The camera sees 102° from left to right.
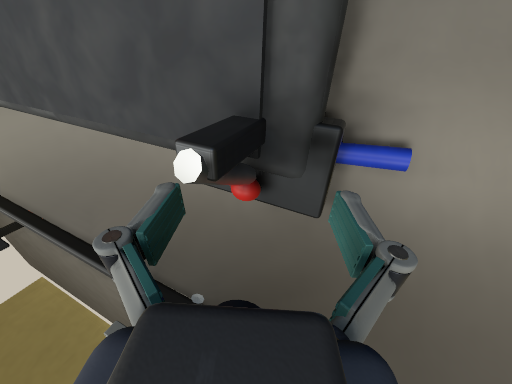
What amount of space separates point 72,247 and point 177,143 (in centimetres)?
65.1

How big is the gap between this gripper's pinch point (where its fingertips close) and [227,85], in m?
0.081

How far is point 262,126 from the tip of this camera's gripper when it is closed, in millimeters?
53

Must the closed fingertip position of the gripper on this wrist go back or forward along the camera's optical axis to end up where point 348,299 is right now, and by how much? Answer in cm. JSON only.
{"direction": "back", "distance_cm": 6.5}

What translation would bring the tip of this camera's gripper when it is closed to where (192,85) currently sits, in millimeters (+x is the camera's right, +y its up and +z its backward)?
(-47, 84, -17)

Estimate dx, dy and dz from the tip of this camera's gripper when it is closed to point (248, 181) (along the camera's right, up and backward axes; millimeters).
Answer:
(-6, 14, -26)

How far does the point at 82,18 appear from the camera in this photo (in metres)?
0.166

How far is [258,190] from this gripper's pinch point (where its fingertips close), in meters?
0.038

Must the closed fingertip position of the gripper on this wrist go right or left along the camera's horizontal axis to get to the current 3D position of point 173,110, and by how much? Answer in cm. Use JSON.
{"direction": "left", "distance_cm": 6.9}

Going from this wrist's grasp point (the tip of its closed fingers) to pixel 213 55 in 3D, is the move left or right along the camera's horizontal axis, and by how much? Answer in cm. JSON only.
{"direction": "left", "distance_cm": 2.8}

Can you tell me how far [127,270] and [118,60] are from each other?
178mm

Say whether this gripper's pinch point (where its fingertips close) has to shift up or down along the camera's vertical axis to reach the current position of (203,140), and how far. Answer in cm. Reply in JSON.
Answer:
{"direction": "up", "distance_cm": 3.3}

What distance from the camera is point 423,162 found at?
14.6cm

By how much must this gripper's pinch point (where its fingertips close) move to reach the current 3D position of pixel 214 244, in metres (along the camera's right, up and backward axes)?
(-0.062, -0.072, -0.174)

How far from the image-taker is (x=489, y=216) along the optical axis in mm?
145

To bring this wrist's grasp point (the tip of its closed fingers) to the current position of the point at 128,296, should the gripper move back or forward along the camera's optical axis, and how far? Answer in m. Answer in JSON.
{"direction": "back", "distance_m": 0.059}

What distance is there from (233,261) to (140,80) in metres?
0.248

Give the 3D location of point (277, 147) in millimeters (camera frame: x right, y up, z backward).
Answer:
(16, 33, -155)

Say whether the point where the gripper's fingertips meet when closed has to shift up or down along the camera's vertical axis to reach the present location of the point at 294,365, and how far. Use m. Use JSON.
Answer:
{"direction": "down", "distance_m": 0.017}

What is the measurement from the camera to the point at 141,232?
0.095 m
